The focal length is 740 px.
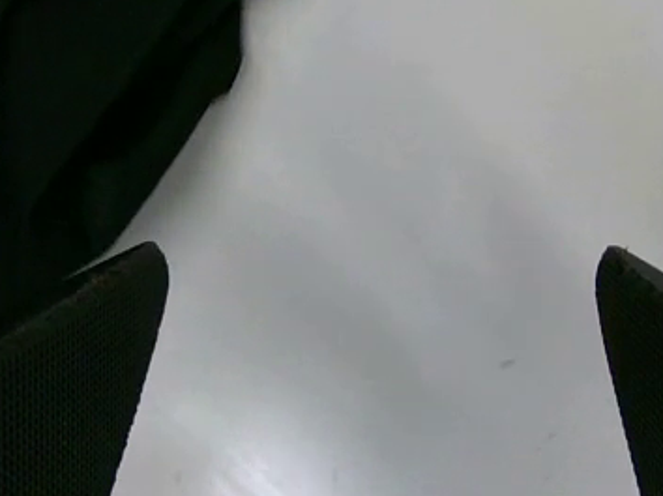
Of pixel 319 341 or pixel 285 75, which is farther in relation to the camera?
pixel 319 341

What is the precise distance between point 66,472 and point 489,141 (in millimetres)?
241

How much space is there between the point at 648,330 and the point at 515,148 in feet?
0.70

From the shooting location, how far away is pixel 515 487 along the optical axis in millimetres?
366

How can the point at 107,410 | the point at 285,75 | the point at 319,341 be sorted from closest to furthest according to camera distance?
1. the point at 107,410
2. the point at 285,75
3. the point at 319,341

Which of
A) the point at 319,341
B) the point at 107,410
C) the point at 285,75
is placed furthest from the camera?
the point at 319,341

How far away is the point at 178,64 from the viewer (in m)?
0.28

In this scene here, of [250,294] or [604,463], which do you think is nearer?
[250,294]

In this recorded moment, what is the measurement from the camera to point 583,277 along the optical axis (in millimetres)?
337

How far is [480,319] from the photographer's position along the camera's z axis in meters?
0.34

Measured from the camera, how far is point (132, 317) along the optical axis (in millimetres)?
138

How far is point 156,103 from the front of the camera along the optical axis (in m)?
0.28

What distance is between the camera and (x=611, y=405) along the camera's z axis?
0.36 m

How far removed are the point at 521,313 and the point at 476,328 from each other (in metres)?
0.02

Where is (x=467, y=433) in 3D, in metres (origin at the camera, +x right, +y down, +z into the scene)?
(0.065, 0.087, 0.355)

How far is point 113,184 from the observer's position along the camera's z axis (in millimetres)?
287

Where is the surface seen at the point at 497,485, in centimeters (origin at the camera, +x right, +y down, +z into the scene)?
(8.1, 11.5, 36.4)

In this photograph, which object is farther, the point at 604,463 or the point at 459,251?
the point at 604,463

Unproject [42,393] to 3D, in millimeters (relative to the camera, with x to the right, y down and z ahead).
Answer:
(-39, 19, 107)

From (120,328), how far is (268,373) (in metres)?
0.21

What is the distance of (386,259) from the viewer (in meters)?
0.33

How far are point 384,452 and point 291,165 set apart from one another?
142mm

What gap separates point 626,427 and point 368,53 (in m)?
0.21
